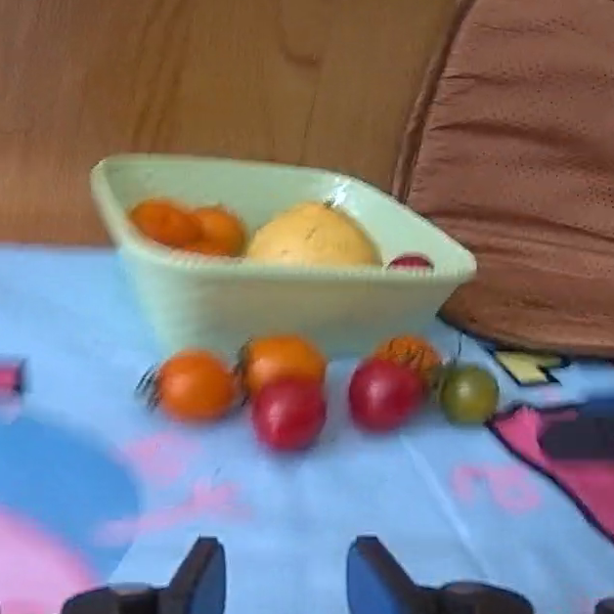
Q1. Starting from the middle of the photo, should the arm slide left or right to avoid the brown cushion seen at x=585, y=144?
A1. left

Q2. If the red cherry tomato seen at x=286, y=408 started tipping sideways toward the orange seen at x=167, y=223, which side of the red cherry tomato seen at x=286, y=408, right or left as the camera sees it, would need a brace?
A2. left

